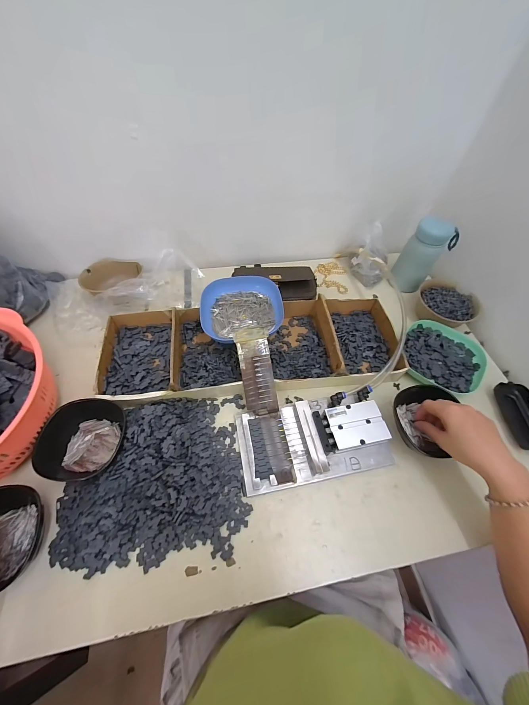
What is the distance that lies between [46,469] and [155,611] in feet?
0.722

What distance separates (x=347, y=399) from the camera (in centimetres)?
45.9

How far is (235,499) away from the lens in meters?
0.372

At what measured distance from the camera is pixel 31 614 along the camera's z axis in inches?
11.93

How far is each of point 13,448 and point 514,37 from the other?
35.97 inches

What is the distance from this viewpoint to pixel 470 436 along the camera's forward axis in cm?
33.2

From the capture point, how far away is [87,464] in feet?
1.231

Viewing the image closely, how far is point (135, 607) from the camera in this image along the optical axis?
30.8 centimetres

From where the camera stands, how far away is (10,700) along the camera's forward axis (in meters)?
0.592

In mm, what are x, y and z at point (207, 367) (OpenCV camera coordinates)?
(-98, 26, 469)

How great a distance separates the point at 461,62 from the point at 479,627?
1.180 meters

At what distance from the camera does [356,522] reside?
0.364 m

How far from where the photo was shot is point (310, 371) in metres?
0.469

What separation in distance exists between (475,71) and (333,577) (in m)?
0.812

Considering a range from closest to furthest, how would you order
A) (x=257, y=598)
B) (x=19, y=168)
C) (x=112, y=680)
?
(x=257, y=598) → (x=19, y=168) → (x=112, y=680)

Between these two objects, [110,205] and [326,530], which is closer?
[326,530]

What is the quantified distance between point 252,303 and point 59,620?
481mm

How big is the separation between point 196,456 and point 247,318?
0.240 m

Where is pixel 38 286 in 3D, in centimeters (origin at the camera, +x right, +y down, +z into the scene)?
(-43.2, -12.6, 52.0)

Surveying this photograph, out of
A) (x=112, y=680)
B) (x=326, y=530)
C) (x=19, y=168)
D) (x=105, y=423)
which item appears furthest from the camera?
(x=112, y=680)

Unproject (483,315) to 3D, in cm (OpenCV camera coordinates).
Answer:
(42.9, -7.2, 53.3)

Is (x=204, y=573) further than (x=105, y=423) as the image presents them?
No

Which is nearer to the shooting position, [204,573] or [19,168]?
[204,573]
